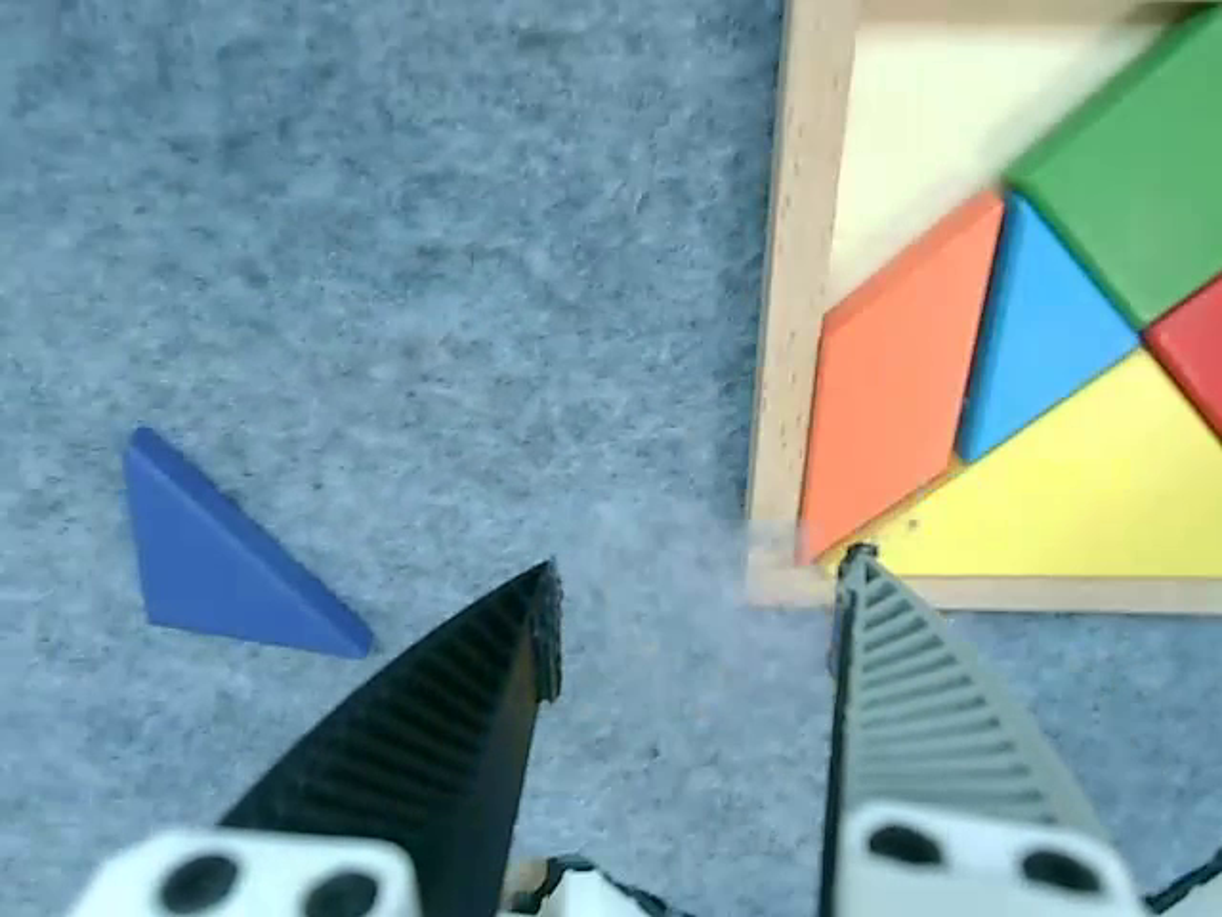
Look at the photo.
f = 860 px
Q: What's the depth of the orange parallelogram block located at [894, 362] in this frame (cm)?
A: 14.9 centimetres
